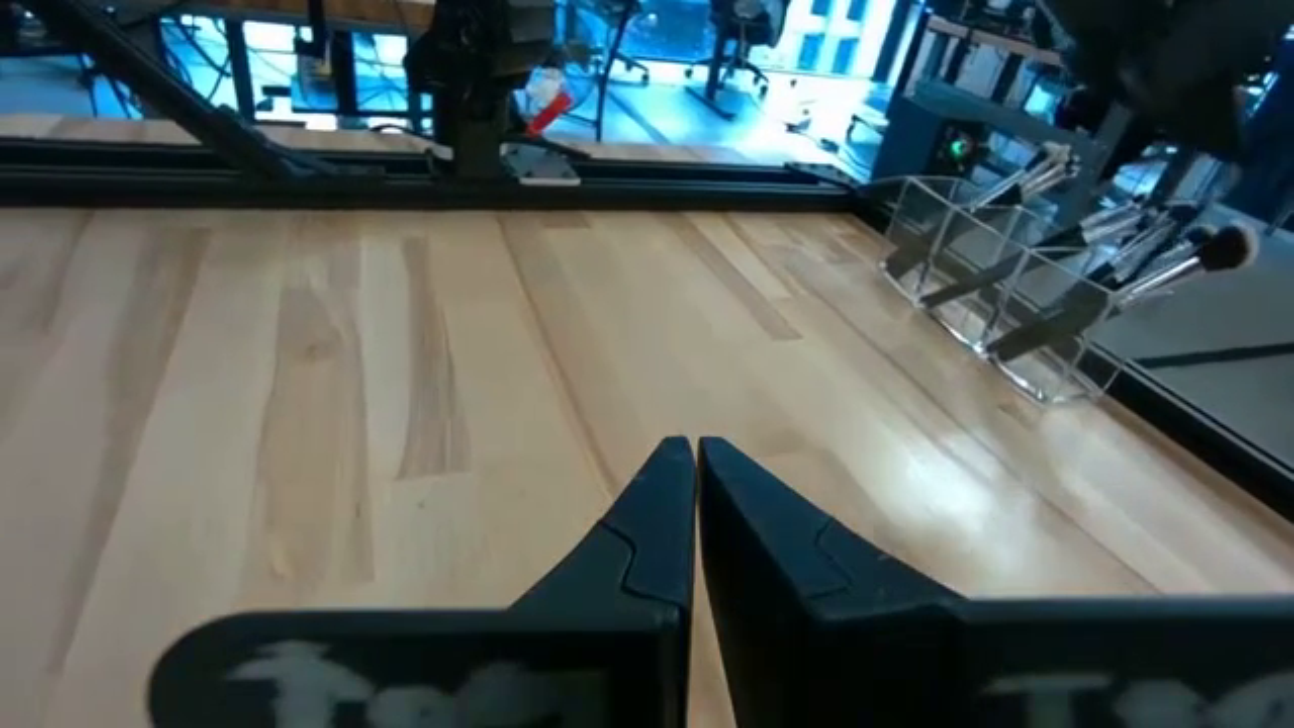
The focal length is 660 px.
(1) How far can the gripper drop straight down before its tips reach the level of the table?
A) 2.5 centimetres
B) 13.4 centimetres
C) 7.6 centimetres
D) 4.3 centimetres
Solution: B) 13.4 centimetres
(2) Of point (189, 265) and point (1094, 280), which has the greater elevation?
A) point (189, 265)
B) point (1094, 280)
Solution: B) point (1094, 280)
